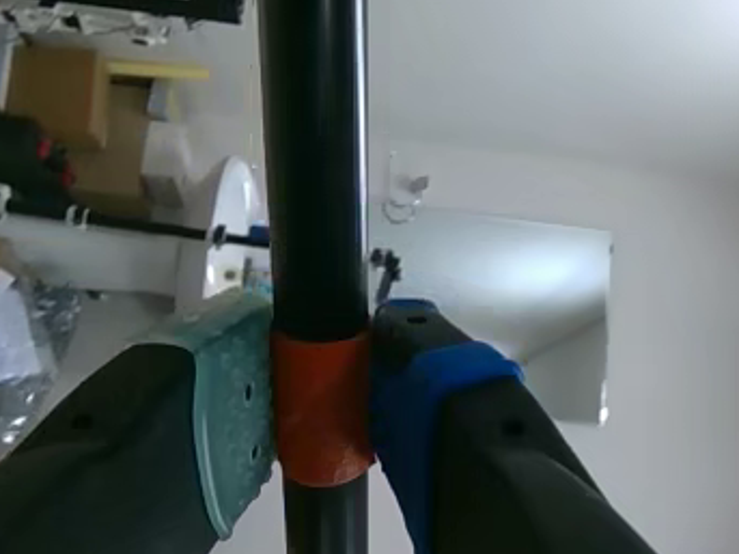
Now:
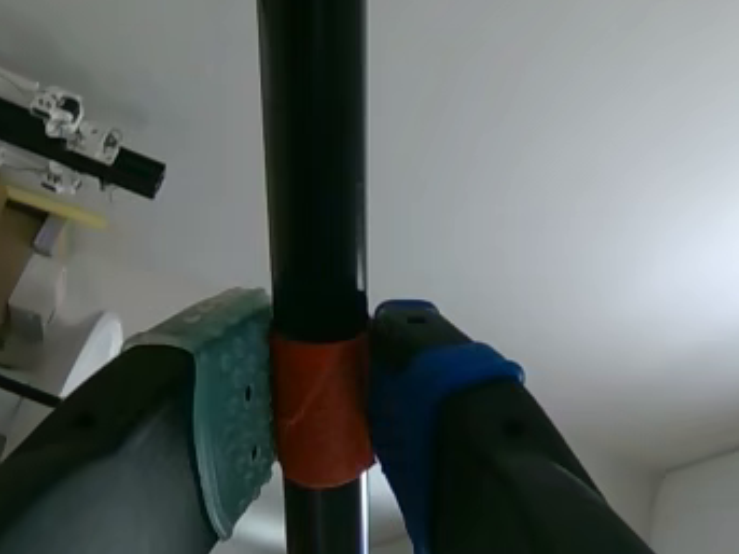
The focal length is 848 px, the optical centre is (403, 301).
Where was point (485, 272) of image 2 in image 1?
[594, 13]
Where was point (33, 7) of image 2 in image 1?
out of view
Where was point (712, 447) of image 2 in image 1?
out of view
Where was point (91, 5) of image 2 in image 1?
out of view
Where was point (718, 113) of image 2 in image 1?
out of view
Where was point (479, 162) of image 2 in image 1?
out of view
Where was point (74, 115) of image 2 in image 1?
out of view
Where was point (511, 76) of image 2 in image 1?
out of view
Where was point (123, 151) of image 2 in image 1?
out of view
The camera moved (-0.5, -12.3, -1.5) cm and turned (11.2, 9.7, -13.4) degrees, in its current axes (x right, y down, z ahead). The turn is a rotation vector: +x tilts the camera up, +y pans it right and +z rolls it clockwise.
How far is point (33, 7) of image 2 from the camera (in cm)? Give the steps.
In image 1: out of view, so can't triangulate
Estimated depth ≈ 166.4 cm
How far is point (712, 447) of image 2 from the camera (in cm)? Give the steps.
In image 1: out of view, so can't triangulate
Estimated depth ≈ 263.5 cm
